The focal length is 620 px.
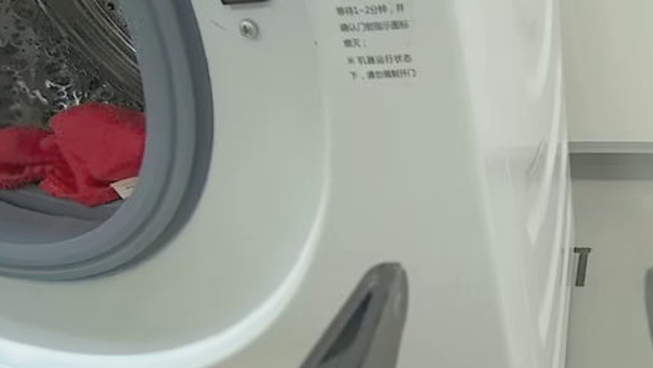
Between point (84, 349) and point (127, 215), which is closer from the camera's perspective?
point (127, 215)

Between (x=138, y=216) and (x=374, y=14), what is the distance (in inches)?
7.16

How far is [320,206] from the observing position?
30.2 cm

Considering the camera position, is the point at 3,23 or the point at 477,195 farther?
the point at 3,23

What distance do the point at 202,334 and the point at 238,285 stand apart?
0.166ft

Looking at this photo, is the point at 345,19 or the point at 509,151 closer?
the point at 345,19

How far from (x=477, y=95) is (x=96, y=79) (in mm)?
542

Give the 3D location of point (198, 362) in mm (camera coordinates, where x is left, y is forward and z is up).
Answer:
(75, 385, -106)

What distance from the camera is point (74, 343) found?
435 millimetres

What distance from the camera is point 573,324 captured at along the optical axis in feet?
2.03

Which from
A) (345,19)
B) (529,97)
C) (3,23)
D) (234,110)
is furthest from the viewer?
(3,23)

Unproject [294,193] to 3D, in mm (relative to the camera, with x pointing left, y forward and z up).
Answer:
(15, 318, -5)

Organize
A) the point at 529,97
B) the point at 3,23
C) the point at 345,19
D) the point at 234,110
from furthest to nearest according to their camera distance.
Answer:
1. the point at 3,23
2. the point at 529,97
3. the point at 234,110
4. the point at 345,19

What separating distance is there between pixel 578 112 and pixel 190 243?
59.9 cm

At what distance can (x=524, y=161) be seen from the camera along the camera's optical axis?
1.181 ft

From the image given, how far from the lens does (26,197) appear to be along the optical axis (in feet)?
1.55

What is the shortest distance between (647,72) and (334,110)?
2.010ft

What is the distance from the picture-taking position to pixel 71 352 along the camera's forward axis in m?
0.44

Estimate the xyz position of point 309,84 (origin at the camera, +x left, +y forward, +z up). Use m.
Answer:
(0.006, 0.285, 0.043)

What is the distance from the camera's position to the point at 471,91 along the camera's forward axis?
0.25m

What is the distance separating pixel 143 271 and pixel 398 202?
17.4 centimetres

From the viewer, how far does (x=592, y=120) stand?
781 millimetres

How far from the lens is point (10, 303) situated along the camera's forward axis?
0.44m
